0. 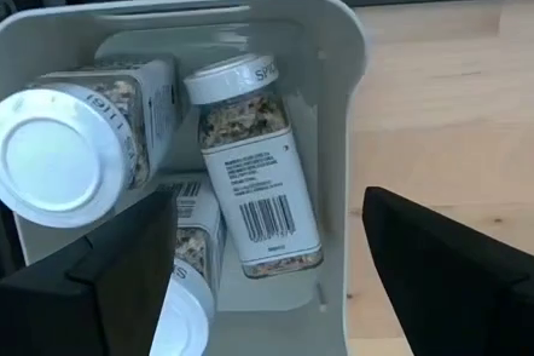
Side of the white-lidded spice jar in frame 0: left.
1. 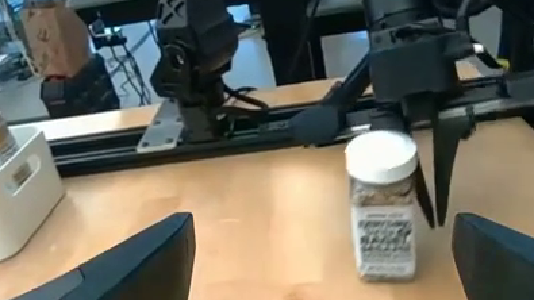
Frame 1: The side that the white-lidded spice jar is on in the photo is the right.
